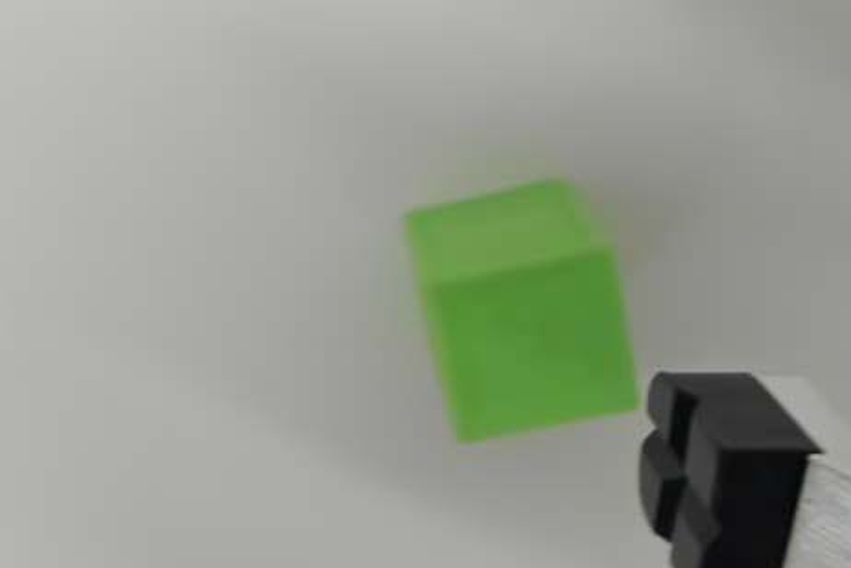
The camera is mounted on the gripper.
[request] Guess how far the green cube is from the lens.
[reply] roughly 25 cm
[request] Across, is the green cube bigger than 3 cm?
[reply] yes
